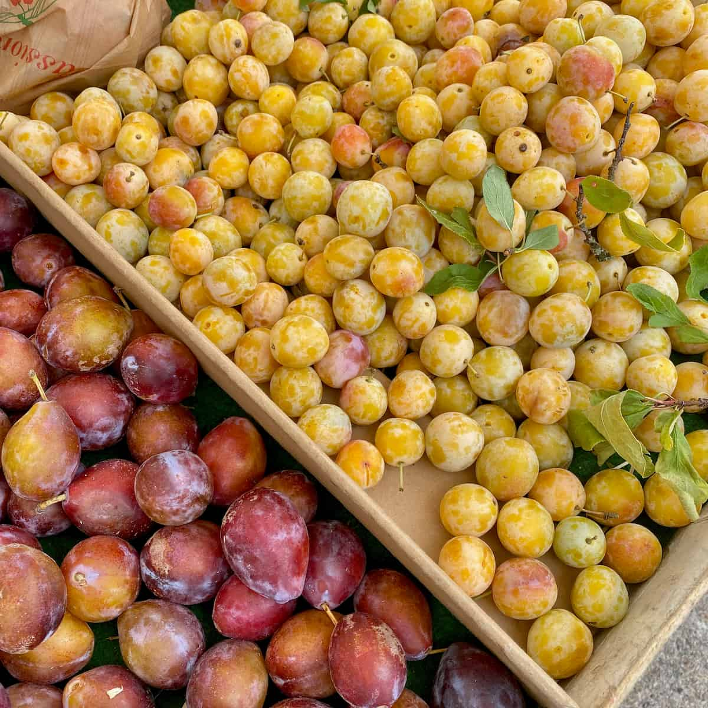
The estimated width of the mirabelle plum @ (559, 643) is 2.9 centimeters.
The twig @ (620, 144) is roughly 0.3 centimeters across.
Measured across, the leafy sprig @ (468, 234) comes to 6.2 centimeters.
